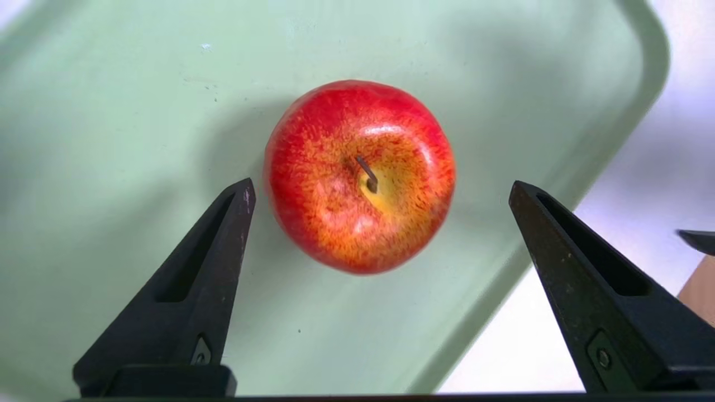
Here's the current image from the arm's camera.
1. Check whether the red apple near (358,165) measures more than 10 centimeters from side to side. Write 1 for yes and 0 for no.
0
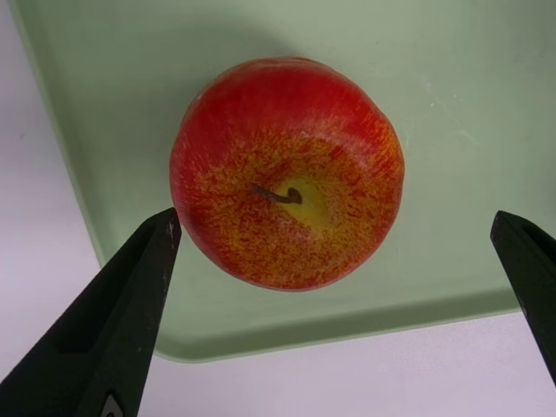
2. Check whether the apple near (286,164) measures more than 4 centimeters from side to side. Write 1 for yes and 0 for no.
1
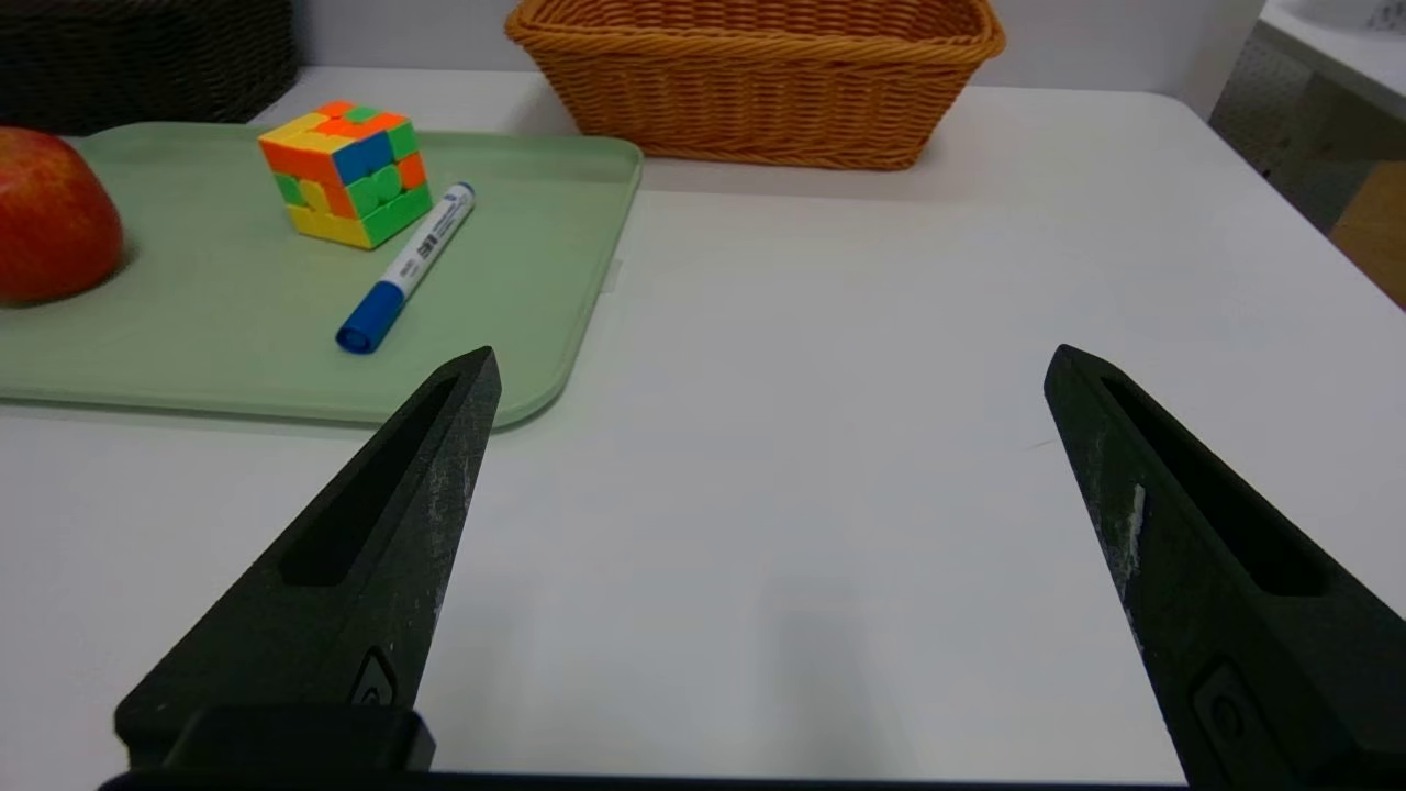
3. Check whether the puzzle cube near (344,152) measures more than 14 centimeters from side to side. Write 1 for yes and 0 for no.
0
